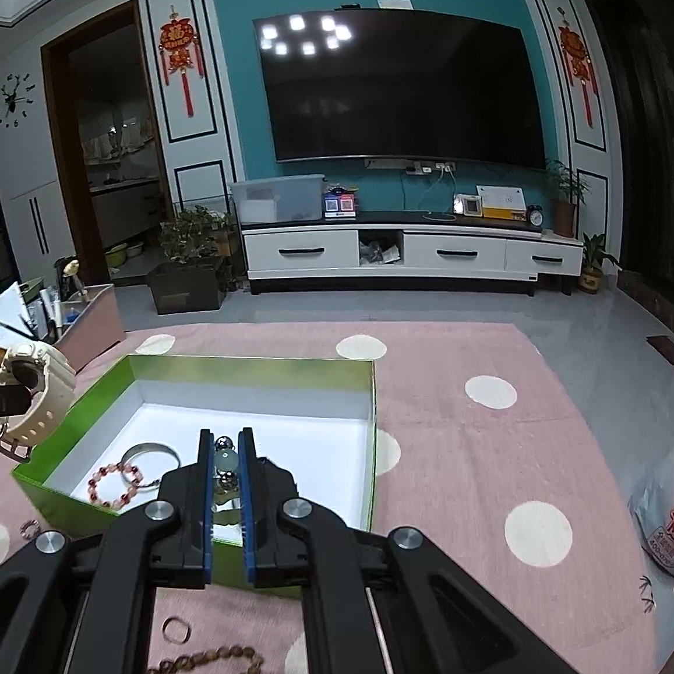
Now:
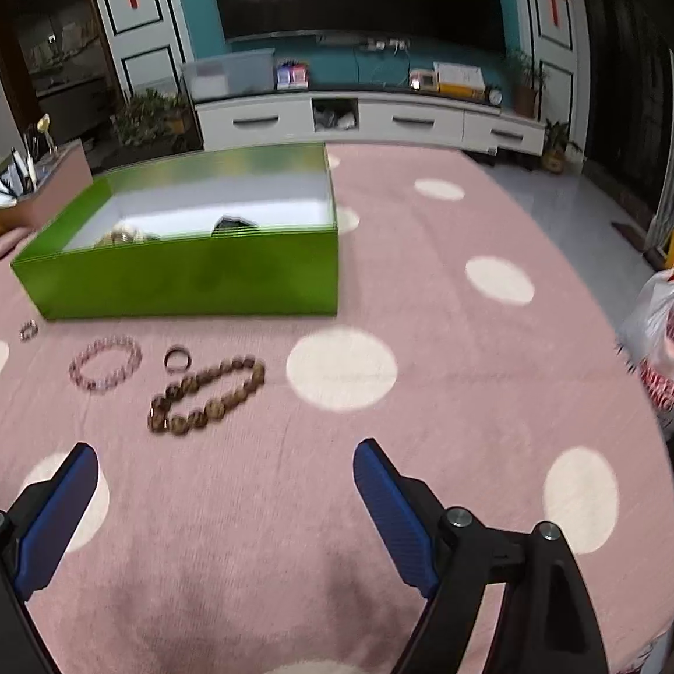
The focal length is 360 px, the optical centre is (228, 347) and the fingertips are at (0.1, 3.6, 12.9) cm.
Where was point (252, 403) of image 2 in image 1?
out of view
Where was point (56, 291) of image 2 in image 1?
[55, 507]
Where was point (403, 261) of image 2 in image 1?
[440, 520]
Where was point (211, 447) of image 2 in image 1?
out of view
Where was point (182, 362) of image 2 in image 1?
[180, 633]
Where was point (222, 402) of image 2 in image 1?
out of view
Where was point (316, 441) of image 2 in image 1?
out of view
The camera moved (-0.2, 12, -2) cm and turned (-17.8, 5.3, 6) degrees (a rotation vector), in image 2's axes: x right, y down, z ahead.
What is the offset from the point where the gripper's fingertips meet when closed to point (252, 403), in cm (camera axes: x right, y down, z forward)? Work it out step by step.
Match in image 1: out of view, so can't triangulate
Depth by eye ≈ 21.9 cm
Right of the camera = (x − centre x) × depth / focal length = (252 − 228) × 21.9 / 360 = 1.5 cm
Down from the camera = (y − centre y) × depth / focal length = (403 − 347) × 21.9 / 360 = 3.4 cm
Offset = (right, down, depth) − fingertips = (1.5, 3.4, 21.9) − (0.1, 3.6, 12.9) = (1.4, -0.2, 9.0) cm
Between the fingers? no
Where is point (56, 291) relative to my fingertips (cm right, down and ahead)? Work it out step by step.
Match in image 1: (55, 507)
Lens distortion: too large to triangulate
Depth by eye ≈ 28.8 cm
Right of the camera ≈ -15.1 cm
Down from the camera ≈ -5.0 cm
Offset = (right, down, depth) − fingertips = (-15.1, -5.0, 28.8) − (0.1, 3.6, 12.9) = (-15.2, -8.6, 15.9) cm
Between the fingers? no
